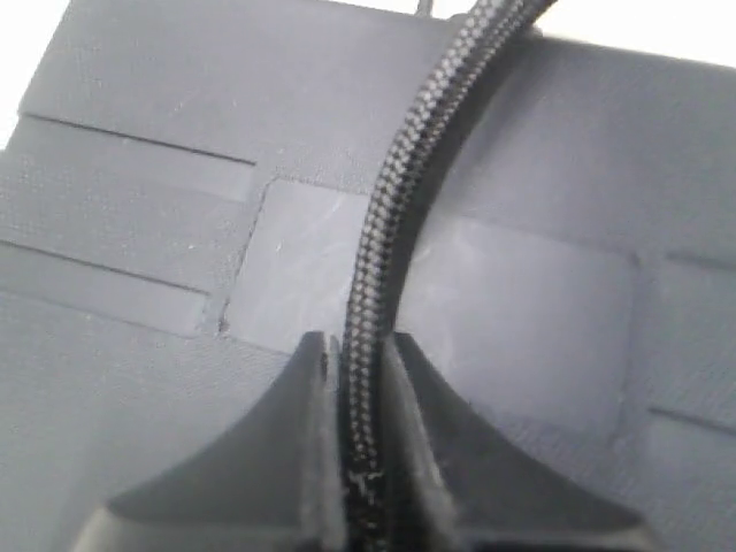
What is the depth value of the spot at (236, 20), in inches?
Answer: ~6in
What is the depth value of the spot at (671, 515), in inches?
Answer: ~5in
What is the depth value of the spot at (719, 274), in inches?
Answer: ~5in
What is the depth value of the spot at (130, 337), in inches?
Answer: ~6in
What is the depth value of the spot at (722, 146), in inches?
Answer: ~5in
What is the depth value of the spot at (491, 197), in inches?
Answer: ~6in
